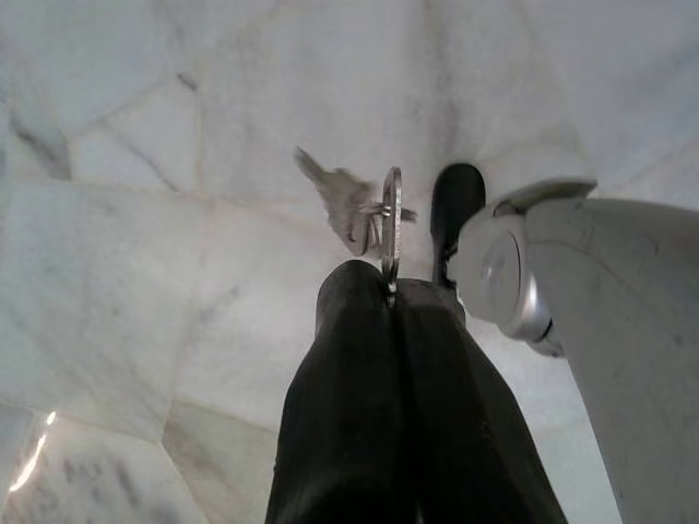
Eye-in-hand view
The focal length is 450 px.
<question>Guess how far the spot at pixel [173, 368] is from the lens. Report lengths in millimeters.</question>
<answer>Roughly 703 millimeters</answer>
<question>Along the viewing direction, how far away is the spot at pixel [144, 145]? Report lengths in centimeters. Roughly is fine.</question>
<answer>Roughly 65 centimeters</answer>
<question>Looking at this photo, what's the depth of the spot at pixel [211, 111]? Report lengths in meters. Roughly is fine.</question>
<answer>Roughly 0.63 meters</answer>
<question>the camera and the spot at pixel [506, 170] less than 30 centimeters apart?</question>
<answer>No</answer>
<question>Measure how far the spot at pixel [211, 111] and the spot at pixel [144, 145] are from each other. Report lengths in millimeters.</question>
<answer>Roughly 114 millimeters</answer>
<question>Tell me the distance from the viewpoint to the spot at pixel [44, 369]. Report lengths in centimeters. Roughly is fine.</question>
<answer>Roughly 73 centimeters</answer>
